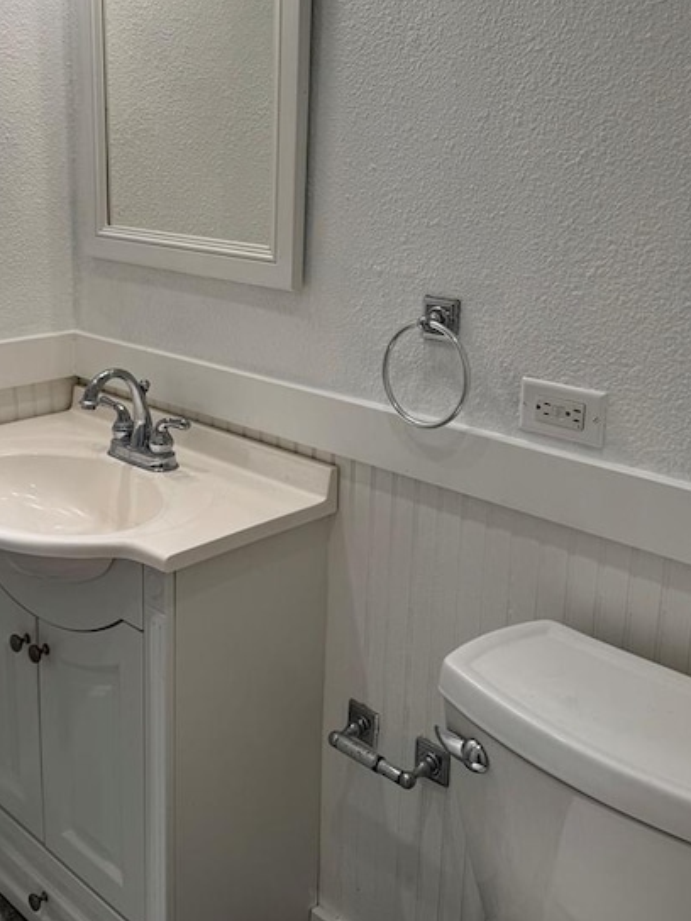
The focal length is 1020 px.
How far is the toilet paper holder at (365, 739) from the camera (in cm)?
147.8
